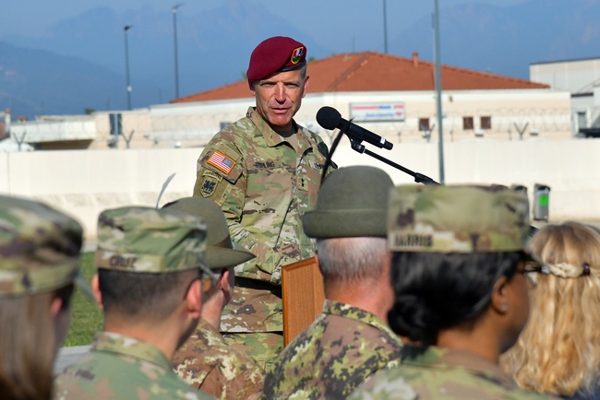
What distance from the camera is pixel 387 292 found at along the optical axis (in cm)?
715

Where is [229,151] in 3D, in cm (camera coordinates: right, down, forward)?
(-34, -23, 1090)

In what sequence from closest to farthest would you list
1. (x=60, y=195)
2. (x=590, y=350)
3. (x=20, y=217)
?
(x=20, y=217), (x=590, y=350), (x=60, y=195)

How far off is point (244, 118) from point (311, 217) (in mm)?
4204

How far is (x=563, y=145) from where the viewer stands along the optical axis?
6585cm

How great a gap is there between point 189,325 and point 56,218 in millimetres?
1843

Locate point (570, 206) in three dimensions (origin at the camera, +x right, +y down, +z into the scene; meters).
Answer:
(7.56, 0.19, 64.19)

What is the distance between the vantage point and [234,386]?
7837 millimetres

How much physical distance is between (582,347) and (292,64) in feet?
15.6

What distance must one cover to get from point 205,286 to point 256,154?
189 inches

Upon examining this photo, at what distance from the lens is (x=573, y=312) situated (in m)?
6.33

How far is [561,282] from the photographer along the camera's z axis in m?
6.35

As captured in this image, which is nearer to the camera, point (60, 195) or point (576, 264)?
point (576, 264)

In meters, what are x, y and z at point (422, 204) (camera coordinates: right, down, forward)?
(0.25, 0.01, 4.71)

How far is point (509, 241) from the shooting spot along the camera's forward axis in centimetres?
470

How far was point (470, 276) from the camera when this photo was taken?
4653 mm

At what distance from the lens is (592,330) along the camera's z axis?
6339mm

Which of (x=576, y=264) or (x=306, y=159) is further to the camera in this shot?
(x=306, y=159)

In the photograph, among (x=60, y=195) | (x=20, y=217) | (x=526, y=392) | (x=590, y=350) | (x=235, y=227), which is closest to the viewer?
(x=20, y=217)

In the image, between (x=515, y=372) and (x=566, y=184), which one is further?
(x=566, y=184)

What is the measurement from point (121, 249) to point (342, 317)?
1687mm

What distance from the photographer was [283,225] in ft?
36.2

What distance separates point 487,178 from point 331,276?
5946 cm
